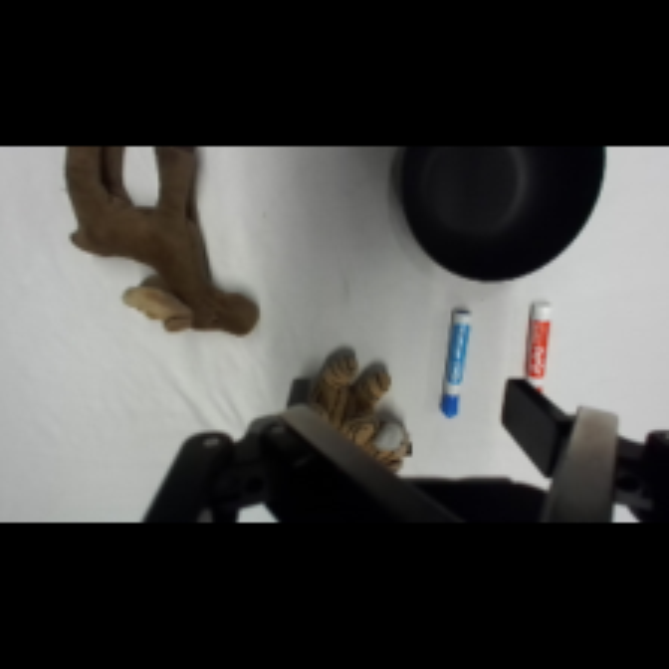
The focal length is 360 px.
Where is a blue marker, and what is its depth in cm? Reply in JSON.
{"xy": [461, 330], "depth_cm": 39.2}
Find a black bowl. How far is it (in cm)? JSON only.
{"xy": [482, 213], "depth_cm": 37.3}
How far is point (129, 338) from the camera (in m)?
0.395
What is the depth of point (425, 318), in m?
0.403
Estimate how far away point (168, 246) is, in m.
0.332
